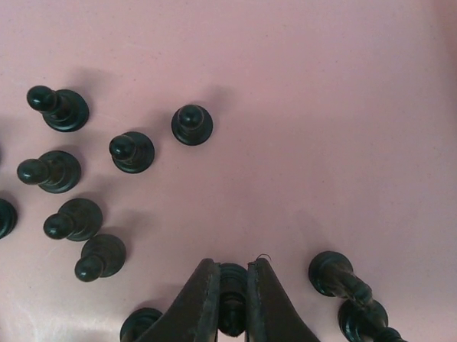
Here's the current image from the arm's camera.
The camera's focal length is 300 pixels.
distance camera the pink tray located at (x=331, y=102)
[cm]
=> The camera is 12.4 centimeters from the pink tray located at (x=331, y=102).
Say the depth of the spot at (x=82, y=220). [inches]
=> 4.0 inches or so.
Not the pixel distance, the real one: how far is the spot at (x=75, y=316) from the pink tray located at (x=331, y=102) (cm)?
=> Approximately 13.1 centimeters.
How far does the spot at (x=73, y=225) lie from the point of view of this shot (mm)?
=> Somewhere near 95 millimeters.
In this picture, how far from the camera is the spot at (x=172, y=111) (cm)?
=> It's about 11.7 centimeters away.
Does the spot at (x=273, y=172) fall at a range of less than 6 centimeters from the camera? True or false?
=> false
